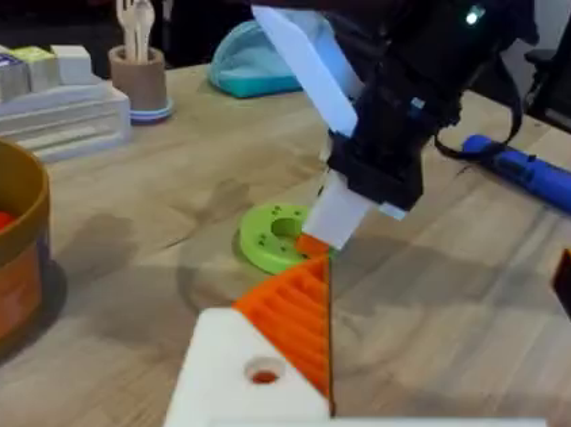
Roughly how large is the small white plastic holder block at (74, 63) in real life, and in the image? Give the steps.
Actual size ≈ 3.9 cm
Endpoints: (69, 46), (80, 84)
Apparent size = √((80 - 69)² + (84 - 46)²) = 40 px
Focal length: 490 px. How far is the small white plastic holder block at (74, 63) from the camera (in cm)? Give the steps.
Depth = focal length · actual size / apparent size = 490 · 3.9 / 40 = 47.8 cm
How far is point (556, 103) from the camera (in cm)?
165.4
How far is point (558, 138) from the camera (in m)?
0.85
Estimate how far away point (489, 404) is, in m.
0.36
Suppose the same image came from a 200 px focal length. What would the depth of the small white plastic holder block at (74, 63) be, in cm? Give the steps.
Depth = focal length · actual size / apparent size = 200 · 3.9 / 40 = 19.5 cm
